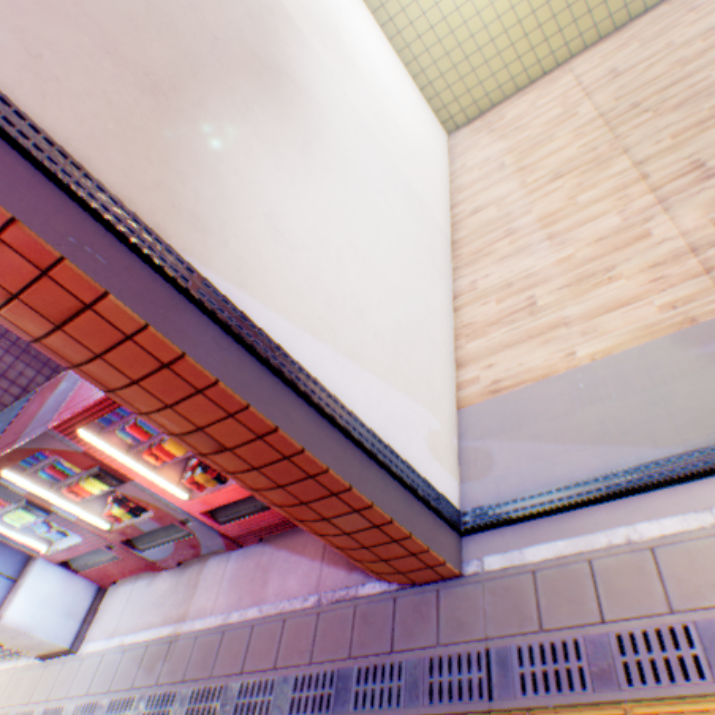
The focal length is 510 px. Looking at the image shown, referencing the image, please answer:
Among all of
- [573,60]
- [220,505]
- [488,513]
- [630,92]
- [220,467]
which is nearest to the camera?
[220,467]

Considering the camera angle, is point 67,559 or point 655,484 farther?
point 67,559

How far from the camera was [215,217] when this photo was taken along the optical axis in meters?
2.71

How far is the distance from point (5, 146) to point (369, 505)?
235 cm

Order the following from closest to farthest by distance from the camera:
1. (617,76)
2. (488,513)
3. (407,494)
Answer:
(407,494) → (488,513) → (617,76)

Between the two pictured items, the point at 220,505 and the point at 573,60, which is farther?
the point at 573,60

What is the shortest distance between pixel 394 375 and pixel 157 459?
2.12 m

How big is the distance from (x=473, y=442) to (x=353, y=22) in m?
5.78

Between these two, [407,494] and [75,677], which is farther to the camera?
[75,677]

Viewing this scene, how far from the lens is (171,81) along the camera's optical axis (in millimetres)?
2815

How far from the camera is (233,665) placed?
167 inches

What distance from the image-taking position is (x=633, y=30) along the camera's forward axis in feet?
22.2

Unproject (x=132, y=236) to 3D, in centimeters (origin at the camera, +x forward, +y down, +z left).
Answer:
(214, -52, 94)

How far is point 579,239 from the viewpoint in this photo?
15.5ft

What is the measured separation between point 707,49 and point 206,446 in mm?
6805

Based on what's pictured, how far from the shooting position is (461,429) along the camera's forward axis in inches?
166

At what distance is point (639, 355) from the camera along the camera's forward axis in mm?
3546

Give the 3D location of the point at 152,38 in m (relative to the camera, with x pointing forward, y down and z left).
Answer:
(2.81, -1.84, 1.18)

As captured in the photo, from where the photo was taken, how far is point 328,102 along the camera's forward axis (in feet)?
15.2

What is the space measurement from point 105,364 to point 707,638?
305 centimetres

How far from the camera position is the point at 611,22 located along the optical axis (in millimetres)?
7020

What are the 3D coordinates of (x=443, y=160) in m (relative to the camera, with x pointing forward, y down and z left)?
(7.64, -3.13, -1.37)

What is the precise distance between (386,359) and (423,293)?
1.32m
